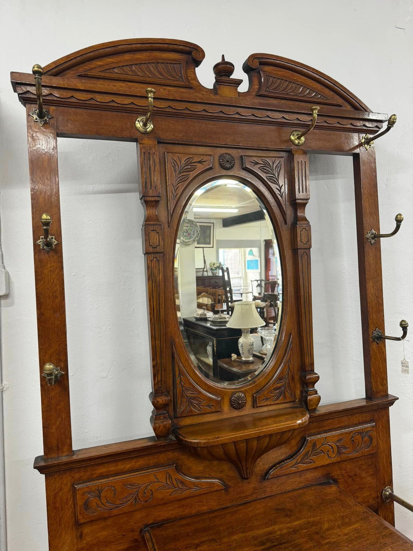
The depth of the mirror glass at (227, 281) is 1.6 m.
The distance between the lens and the scalloped carved molding at (194, 107) is 1.6 m.
The estimated distance from the wooden shelf at (241, 436) to the mirror glass at (227, 281) is 0.4 m.
From the camera's viewpoint, the closer of pixel (181, 292) and pixel (355, 66) is pixel (181, 292).
The range from the camera to pixel (65, 89) is 1.5 m.
The distance between the lens and the wooden shelf at (241, 436) is 1.5 m.
